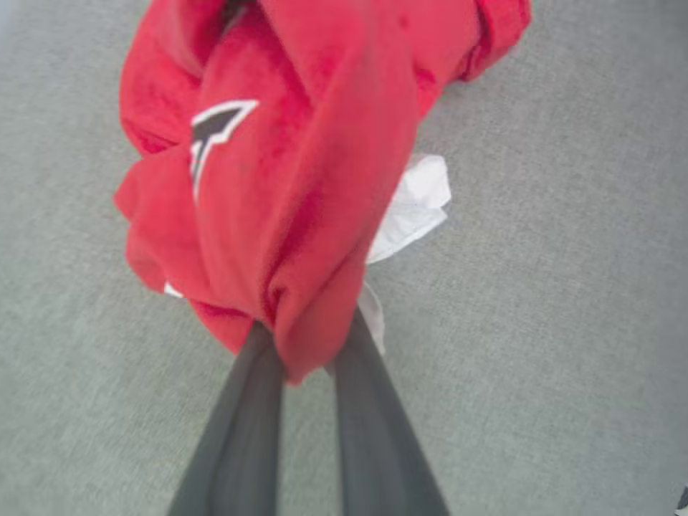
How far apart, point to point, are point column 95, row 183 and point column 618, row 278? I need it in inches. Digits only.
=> 11.0
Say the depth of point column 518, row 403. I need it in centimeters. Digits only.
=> 17.0
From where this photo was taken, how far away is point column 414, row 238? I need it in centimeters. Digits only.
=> 17.4
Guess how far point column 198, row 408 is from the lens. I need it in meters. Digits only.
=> 0.166
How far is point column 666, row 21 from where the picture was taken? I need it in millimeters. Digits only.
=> 194
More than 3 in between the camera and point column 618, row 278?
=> Yes.
